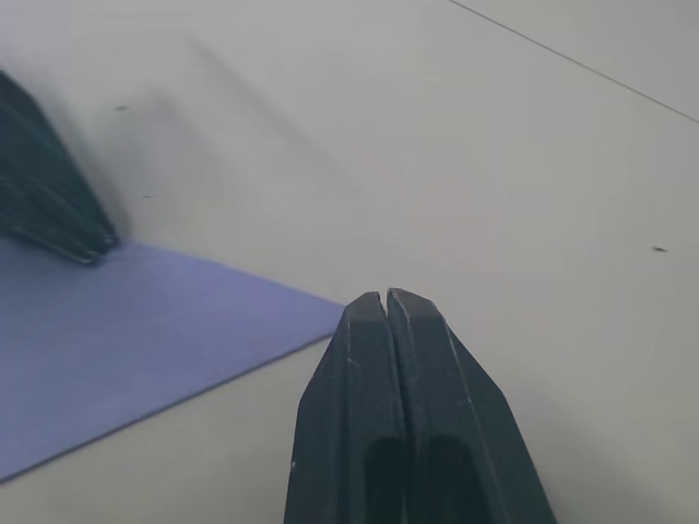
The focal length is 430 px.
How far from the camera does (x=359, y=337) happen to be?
0.072 m

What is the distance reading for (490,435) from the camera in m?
0.058

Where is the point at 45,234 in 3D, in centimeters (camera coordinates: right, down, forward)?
(-7.7, -0.6, 10.6)

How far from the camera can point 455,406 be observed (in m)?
0.060

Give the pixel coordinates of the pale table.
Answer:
[437, 143]

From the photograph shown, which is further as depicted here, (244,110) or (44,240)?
(244,110)

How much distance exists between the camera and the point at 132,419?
9.2 cm

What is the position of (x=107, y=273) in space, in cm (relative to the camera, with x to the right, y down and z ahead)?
(-6.6, 0.4, 11.5)

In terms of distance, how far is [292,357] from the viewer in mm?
100

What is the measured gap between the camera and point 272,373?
0.322ft

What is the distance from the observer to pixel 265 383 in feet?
0.317

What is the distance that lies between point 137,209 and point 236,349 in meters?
0.061

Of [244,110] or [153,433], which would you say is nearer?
[153,433]

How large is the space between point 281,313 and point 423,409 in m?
0.056

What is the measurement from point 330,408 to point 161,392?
0.051 m

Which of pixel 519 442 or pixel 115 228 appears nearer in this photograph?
pixel 519 442

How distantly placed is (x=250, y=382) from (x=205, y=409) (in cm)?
1.1

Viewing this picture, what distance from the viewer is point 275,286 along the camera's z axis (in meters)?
0.113
